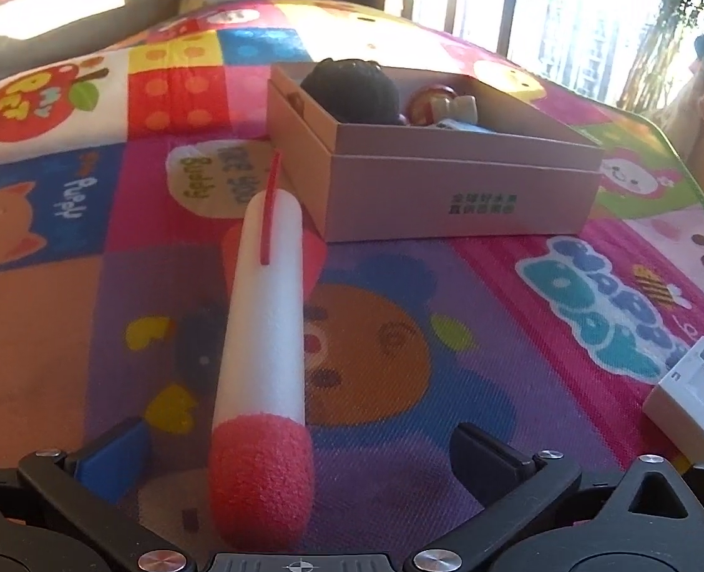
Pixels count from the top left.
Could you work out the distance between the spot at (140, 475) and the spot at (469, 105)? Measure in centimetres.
33.7
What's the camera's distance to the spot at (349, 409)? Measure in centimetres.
16.3
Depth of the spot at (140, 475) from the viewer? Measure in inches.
5.0
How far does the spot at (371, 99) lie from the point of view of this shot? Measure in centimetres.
26.8
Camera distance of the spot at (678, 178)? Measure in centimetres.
41.8
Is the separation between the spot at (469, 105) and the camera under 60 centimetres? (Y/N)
Y
